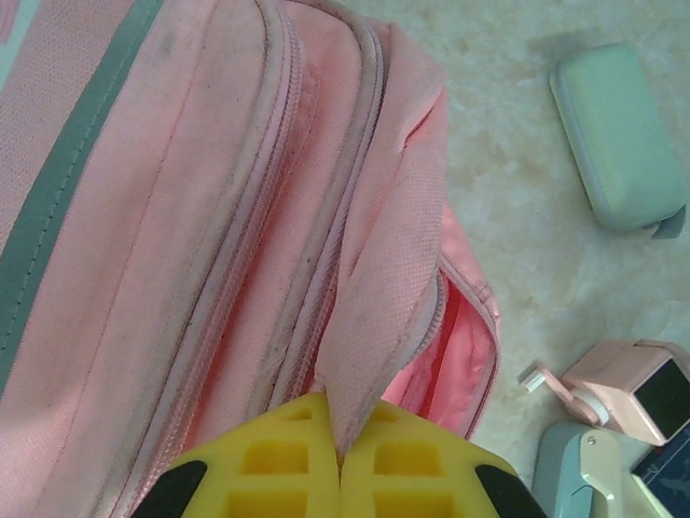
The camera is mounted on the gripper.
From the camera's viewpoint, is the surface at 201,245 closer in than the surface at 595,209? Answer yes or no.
yes

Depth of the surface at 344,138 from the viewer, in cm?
10.2 cm

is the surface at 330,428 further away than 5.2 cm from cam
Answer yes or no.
yes

